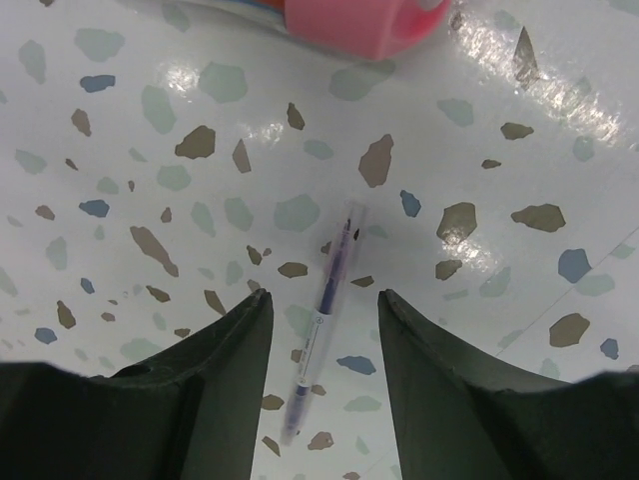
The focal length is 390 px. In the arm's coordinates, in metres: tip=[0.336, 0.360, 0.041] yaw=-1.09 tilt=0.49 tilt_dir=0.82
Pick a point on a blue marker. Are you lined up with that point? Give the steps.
Blue marker: at (318, 339)
Where the gripper would land: (335, 261)
Gap right in the picture ~ -0.008 m
Gap up in the picture ~ -0.045 m
Picture right, in the arm's axes = (cos(yaw), sin(yaw)) = (cos(-1.09), sin(-1.09)) = (0.462, -0.887)
Picture up, in the arm's axes = (-sin(yaw), cos(yaw)) = (0.887, 0.462)
Move = gap right * picture right + gap up * picture up = -0.008 * (0.462, -0.887) + (-0.045) * (0.887, 0.462) = (-0.044, -0.014) m
New position = tip + move = (0.336, 0.360) + (-0.044, -0.014) = (0.292, 0.346) m
Length of the move = sqrt((-0.044)**2 + (-0.014)**2) = 0.046 m
Lined up (within 0.02 m)? 0.046 >= 0.02, so no
